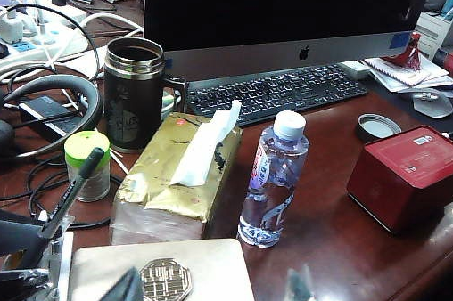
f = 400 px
Q: How much do the fingers need to go left or right to get in line with the pen holder at [60, 275] (inches)?
A: From here, 5.7 inches to the left.
Q: Estimate how far the gold medallion at [167, 282] sits to the left or right of the gripper tips. Measure in inches.
A: Estimate: 2.5 inches to the left.
Q: Determine, in the wrist camera frame, whether the TCP must shift up or down to point straight at the gold medallion at [167, 282].
A: Direction: down.
Q: Does the TCP fall short of the tissue pack at [182, 176] after 20 inches along its heading? Reply YES or NO.
A: NO
Q: How far away along the pointing direction is the gold medallion at [167, 282] from the gripper fingertips (inches)?
A: 6.2 inches or so.
Q: Estimate the left/right move needed to align the gripper with the tissue pack at [182, 176]. Measure in inches.
A: For the tissue pack at [182, 176]: 2.7 inches to the left.
Q: Robot, how far forward along the gripper's pointing direction is the pen holder at [60, 275] from your fingertips (inches)?
A: The pen holder at [60, 275]: 5.8 inches.
